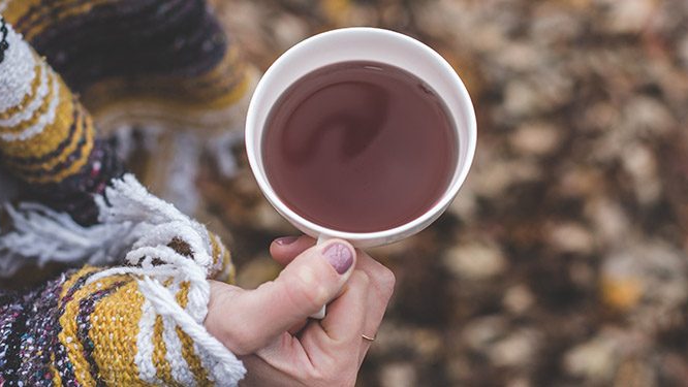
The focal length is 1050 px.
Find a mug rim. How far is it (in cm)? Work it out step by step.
Location: (389, 231)
Edge pixels: (247, 147), (474, 136)
Size in pixels = sqrt((474 - 247)^2 + (147 - 136)^2) = 227 px
Real size: about 9.0 cm
Distance = focal length * real size / size in pixels = 1050 * 9.0 / 227 = 41.6 cm
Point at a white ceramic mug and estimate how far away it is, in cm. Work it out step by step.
Location: (362, 52)
Edge pixels: (250, 105), (475, 120)
Size in pixels = sqrt((475 - 250)^2 + (120 - 105)^2) = 225 px
Real size: about 9.7 cm
Distance = focal length * real size / size in pixels = 1050 * 9.7 / 225 = 45.3 cm
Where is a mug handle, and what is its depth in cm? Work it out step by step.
Location: (322, 309)
Edge pixels: (319, 319), (321, 233)
Size in pixels = sqrt((321 - 319)^2 + (319 - 233)^2) = 86 px
Real size: about 3.6 cm
Distance = focal length * real size / size in pixels = 1050 * 3.6 / 86 = 44.0 cm
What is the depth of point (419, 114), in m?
0.469
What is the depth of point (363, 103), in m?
0.476
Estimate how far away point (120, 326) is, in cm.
42.3
